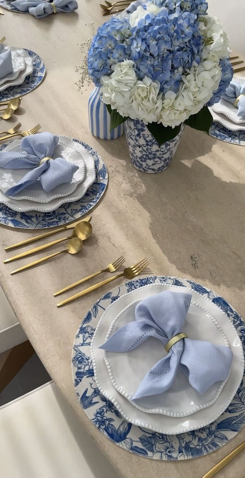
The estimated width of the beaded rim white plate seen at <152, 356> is 8 inches.
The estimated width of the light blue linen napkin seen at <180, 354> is 8 inches.
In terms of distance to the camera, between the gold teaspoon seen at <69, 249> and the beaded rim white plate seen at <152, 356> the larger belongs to the gold teaspoon.
